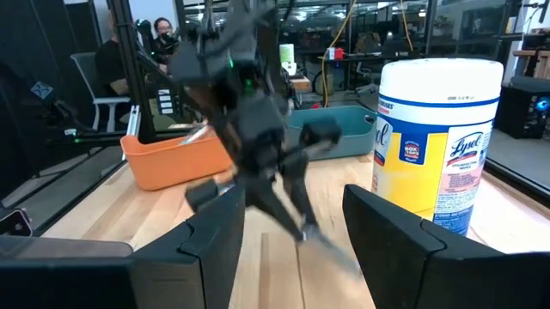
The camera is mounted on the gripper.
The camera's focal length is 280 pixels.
Question: Distance of the surface at (249, 229) from the lens, in centimeters? Digits only.
Answer: 38.9

Question: Is the surface at (89, 32) more in the foreground than the surface at (220, 161)? Write 1 for yes and 0 for no.
Answer: 0

Question: Which object lies further away from the lens, the surface at (389, 257) or the surface at (488, 56)?
Answer: surface at (488, 56)

Question: I want the one farther from the camera, the surface at (229, 196) or the surface at (437, 38).
Answer: surface at (437, 38)

Question: I'm wondering how far the surface at (488, 56) is from the surface at (89, 32). Give it in centimeters. Digits only.
Answer: 457.7

Question: I want to know how far the surface at (220, 161) is from the surface at (389, 257). Give it in centimeters. Digits only.
Answer: 49.3

Question: Q: distance between the surface at (437, 38) and the surface at (249, 229), in centimeters? Digits only.
Answer: 399.1

